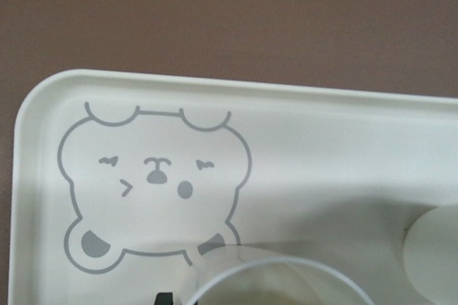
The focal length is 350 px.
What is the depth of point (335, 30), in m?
0.202
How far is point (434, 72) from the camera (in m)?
0.209
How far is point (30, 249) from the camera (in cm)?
17.9
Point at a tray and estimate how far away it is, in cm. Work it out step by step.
Location: (143, 172)
Endpoints: (11, 219), (400, 250)
Span in pixels = √((400 - 11)² + (250 - 219)²) = 390 px
Real span ≈ 21.4 cm
Distance = focal length · real span / span in pixels = 350 · 21.4 / 390 = 19.2 cm
